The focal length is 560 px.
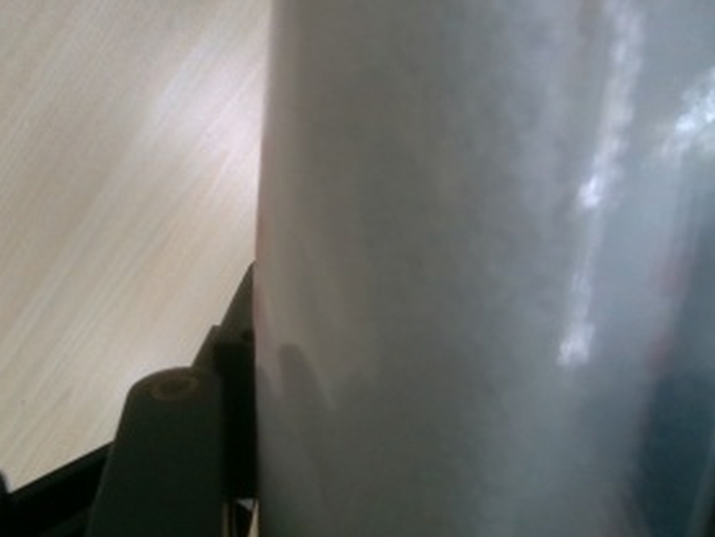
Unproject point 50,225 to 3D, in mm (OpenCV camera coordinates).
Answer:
(-120, -17, 216)

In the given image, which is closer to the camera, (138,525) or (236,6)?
(138,525)

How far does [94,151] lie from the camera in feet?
0.697

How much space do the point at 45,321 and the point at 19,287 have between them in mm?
32

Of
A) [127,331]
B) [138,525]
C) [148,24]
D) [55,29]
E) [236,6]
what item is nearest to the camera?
[138,525]

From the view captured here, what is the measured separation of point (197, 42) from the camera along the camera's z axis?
0.746 ft

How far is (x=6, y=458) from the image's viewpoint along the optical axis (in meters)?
0.291

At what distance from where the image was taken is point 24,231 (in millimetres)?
207

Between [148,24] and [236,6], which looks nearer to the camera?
[148,24]

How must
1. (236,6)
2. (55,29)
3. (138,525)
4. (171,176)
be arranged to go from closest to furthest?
(138,525) → (55,29) → (236,6) → (171,176)

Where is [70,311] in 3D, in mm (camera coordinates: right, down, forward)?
(-135, 20, 263)

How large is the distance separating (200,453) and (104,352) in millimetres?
281

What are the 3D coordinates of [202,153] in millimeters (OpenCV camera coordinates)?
(-78, -58, 281)

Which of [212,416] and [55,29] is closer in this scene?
[212,416]

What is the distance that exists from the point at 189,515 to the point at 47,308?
0.226m

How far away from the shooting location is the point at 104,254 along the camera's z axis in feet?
0.849

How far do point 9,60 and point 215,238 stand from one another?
0.647ft

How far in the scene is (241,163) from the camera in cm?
32.4

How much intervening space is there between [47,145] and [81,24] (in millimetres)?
44

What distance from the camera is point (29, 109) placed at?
177mm

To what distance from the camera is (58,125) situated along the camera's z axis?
7.50 inches

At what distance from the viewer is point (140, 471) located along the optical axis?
61 mm
